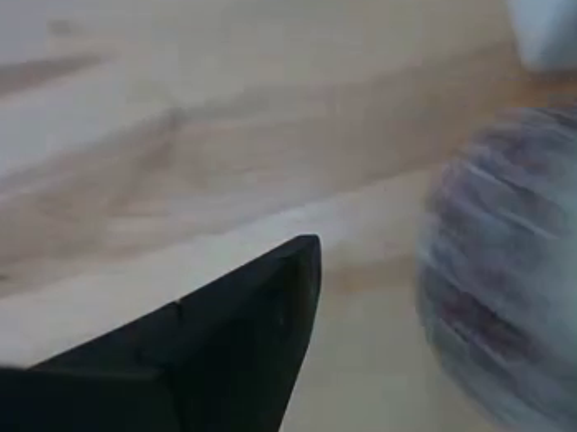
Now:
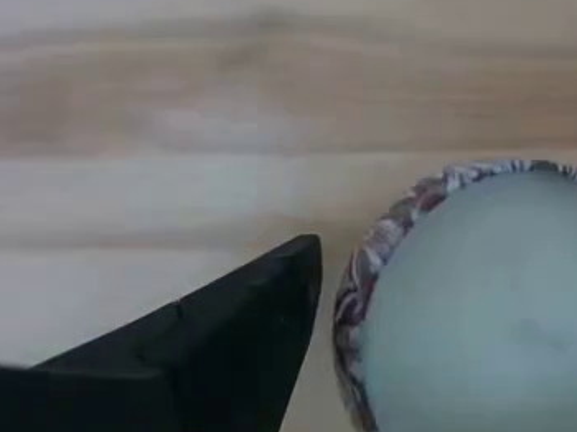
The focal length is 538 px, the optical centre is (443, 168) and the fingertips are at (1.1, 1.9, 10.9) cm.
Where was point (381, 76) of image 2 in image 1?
[290, 136]
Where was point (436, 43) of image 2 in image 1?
[332, 92]
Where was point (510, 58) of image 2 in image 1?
[404, 84]
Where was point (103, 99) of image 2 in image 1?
[47, 230]
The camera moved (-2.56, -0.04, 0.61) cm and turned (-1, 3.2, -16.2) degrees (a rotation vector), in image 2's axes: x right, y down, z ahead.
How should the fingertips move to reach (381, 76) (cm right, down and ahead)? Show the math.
Match in image 1: (290, 136)
Lens distortion: small
Without the rotation = (290, 136) rotated by (1, -3.2, 16.2) degrees = (274, 80)
Parallax in x = 274 - 381 = -107 px
Pixels from centre = 274 - 443 = -169 px
Depth = (focal length * move right - pixels from centre * move ahead) / parallax = (538 * (-2.56) - (-169) * 0.61) / (-107) = (-1377.28 - (-103.09)) / (-107) = -1274.19 / (-107) = 11.9 cm
Right of the camera = (x - centre x) * depth / focal length = (381 - 443) * 11.9 / 538 = -1.4 cm
Down from the camera = (y - centre y) * depth / focal length = (76 - 168) * 11.9 / 538 = -2.0 cm
Offset = (right, down, depth) - fingertips = (-1.4, -2.0, 11.9) - (1.1, 1.9, 10.9) = (-2.5, -3.9, 1.0) cm
Between the fingers? no
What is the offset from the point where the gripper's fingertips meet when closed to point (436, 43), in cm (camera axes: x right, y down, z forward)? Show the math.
Match in image 1: (332, 92)
Lens distortion: small
Without the rotation = (332, 92) rotated by (1, -3.2, 16.2) degrees = (328, 49)
Parallax in x = 328 - 436 = -108 px
Pixels from centre = 328 - 443 = -115 px
Depth = (focal length * move right - pixels from centre * move ahead) / parallax = (538 * (-2.56) - (-115) * 0.61) / (-108) = (-1377.28 - (-70.15)) / (-108) = -1307.13 / (-108) = 12.1 cm
Right of the camera = (x - centre x) * depth / focal length = (436 - 443) * 12.1 / 538 = -0.2 cm
Down from the camera = (y - centre y) * depth / focal length = (43 - 168) * 12.1 / 538 = -2.8 cm
Offset = (right, down, depth) - fingertips = (-0.2, -2.8, 12.1) - (1.1, 1.9, 10.9) = (-1.3, -4.7, 1.2) cm
Between the fingers? no
